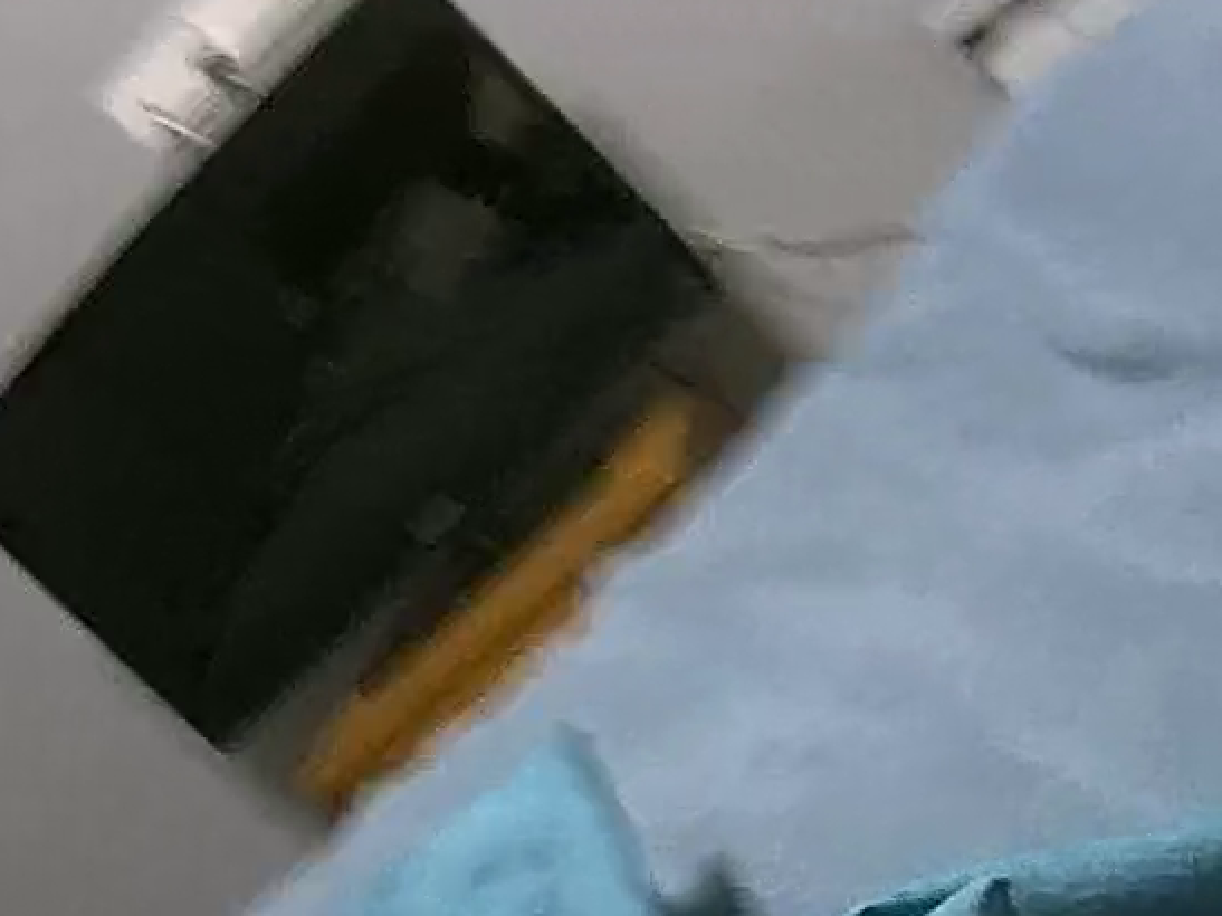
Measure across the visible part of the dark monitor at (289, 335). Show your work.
Physical size ≈ 49.4 cm
Edges: (157, 210), (490, 524)
Size in pixels = √((490 - 157)² + (524 - 210)²) = 458 px
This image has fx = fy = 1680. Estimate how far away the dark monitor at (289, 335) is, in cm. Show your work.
Depth = focal length × physical size / size in pixels = 1680 × 49.4 / 458 = 181.2 cm
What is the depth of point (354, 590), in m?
1.81
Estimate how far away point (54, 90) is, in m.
1.75
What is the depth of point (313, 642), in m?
1.82
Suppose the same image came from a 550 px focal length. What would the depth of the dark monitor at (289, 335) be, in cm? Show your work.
Depth = focal length × physical size / size in pixels = 550 × 49.4 / 458 = 59.3 cm
